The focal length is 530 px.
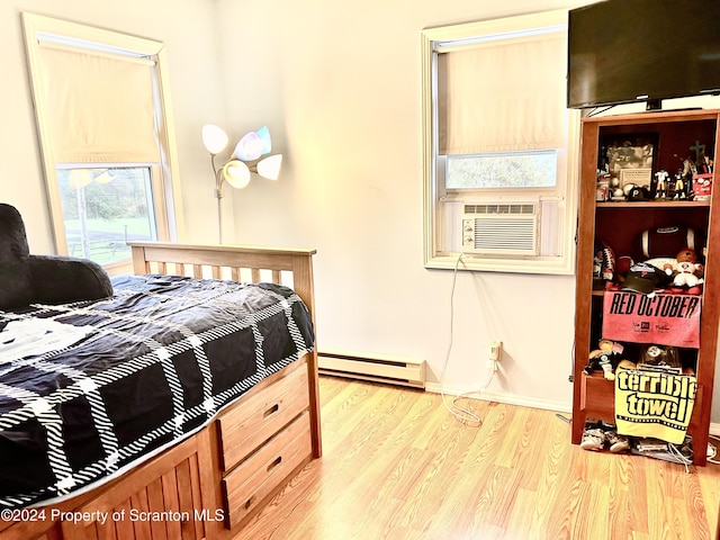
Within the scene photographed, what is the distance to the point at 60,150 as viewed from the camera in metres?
2.50

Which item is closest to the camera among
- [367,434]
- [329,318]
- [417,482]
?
[417,482]

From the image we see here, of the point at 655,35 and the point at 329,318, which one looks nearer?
the point at 655,35

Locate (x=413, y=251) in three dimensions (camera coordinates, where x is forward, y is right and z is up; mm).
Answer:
(3027, 307, 107)

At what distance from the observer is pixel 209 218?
134 inches

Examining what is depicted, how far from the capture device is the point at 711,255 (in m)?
2.12

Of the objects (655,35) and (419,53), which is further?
(419,53)

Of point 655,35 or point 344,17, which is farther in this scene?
point 344,17

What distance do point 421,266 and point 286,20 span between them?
165 centimetres

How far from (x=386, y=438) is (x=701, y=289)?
1.54 m

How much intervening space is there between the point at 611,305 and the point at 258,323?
5.01ft

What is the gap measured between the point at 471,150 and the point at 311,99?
3.32 ft

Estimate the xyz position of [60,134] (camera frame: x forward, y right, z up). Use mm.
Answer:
(2496, -1421, 642)

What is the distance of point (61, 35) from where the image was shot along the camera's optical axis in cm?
244

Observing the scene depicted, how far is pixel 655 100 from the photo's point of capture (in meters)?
2.11

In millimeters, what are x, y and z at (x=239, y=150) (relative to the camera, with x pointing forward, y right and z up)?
(3080, -707, 701)

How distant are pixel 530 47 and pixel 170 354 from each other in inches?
86.7

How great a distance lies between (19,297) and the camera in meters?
2.04

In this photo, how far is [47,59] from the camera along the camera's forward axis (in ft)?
7.95

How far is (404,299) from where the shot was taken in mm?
3111

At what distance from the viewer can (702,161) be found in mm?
2166

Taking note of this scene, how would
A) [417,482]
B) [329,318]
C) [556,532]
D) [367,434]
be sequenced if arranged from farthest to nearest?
[329,318] > [367,434] > [417,482] > [556,532]

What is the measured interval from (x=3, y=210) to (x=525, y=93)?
94.9 inches
